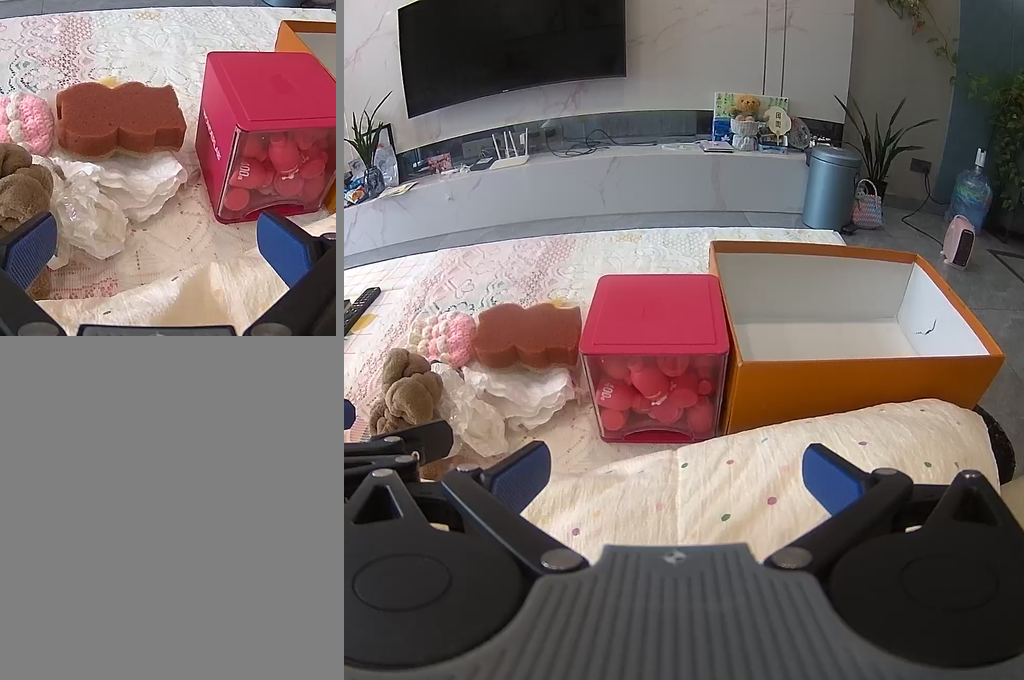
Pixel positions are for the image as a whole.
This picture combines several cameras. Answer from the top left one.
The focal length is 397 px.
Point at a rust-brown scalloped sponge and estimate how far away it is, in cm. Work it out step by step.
Pixel: (120, 117)
Edges: (57, 121), (184, 117)
Apparent size = sqrt((184 - 57)**2 + (121 - 117)**2) = 127 px
Actual size ~ 11.2 cm
Depth = focal length * actual size / apparent size = 397 * 11.2 / 127 = 35.0 cm
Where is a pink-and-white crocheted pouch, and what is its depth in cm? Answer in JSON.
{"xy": [12, 119], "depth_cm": 33.7}
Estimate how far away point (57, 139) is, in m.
0.34
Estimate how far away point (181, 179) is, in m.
0.35
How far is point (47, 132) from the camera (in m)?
0.34
